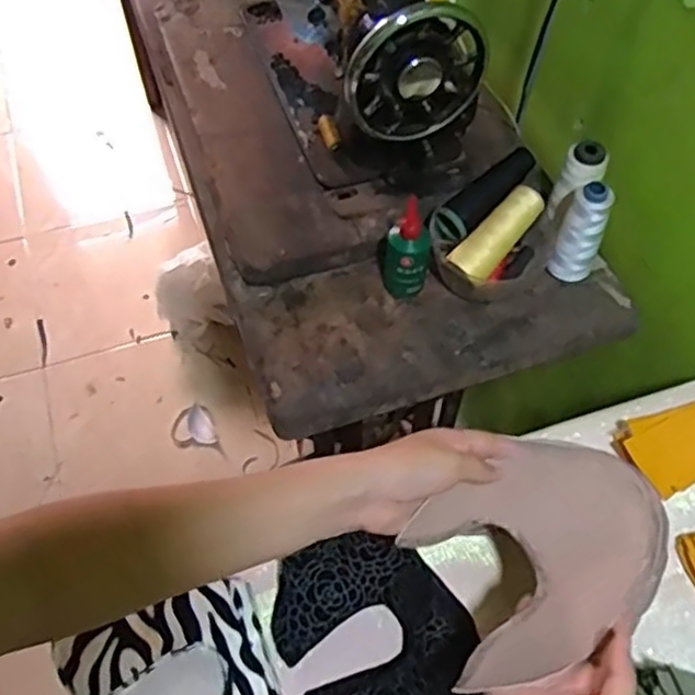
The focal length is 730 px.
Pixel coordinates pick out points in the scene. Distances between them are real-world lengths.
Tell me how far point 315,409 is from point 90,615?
315 mm

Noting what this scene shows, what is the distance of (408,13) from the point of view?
63.1 centimetres

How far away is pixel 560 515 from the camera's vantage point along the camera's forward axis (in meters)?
0.512

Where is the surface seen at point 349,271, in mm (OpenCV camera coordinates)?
(2, -80, 766)

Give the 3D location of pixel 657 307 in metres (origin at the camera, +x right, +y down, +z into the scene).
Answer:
(0.333, -0.043, 0.786)

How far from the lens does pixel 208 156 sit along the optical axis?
2.723ft

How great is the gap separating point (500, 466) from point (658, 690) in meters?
0.186

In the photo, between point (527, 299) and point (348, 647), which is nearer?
point (348, 647)

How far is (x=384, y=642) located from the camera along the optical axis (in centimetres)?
56.1

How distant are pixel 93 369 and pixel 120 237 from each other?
376mm

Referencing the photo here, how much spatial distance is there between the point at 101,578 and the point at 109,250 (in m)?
1.441

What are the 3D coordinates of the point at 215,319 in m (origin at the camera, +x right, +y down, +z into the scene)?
(-0.276, -0.058, 1.528)

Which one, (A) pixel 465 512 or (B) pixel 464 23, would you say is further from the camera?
(B) pixel 464 23

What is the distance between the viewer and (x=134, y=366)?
1.527 meters

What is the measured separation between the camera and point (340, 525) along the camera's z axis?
45.9 cm

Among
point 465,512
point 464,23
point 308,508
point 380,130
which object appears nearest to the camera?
point 308,508

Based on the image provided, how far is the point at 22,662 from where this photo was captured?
1.153m

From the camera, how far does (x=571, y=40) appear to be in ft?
2.601

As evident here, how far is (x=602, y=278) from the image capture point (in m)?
0.764

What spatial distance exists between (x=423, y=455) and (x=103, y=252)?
1441mm

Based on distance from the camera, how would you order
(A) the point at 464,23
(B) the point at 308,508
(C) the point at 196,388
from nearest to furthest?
(B) the point at 308,508
(A) the point at 464,23
(C) the point at 196,388

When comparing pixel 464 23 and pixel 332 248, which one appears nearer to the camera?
pixel 464 23

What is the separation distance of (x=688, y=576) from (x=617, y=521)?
13.0 centimetres
